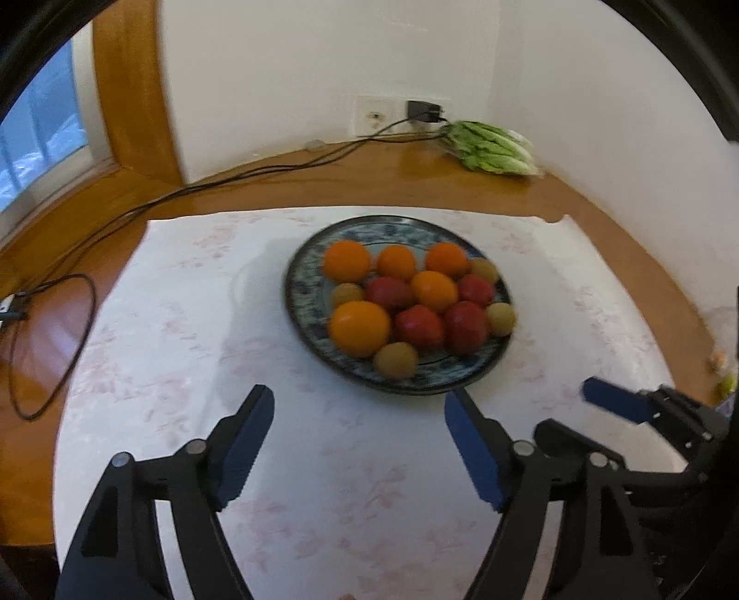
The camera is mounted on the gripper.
Query: Compared with point (276, 429), is point (293, 260) farther from the camera?
Result: Yes.
Query: Length of the straight line joining point (276, 429) and point (293, 260)? (Unit: inches) Just the number.
Result: 4.9
Query: Please tell me the depth of point (399, 299) as seen from the camera. (Unit: inches) Just the number.
Result: 7.1
Query: How far back from the lens is point (160, 176)? (Unit: inches) Just the number.
Result: 12.4
Query: Distance between point (399, 299) and point (160, 176) please
(Unit: inches) Just the number.
Result: 16.0
Query: Figure out the depth difference between point (553, 445) and the closer point (486, 464)
(Unit: inches) Just the number.
Result: 1.5
Query: What's the camera depth reading for point (239, 112)? (Unit: inches) Just the number.
Result: 13.1
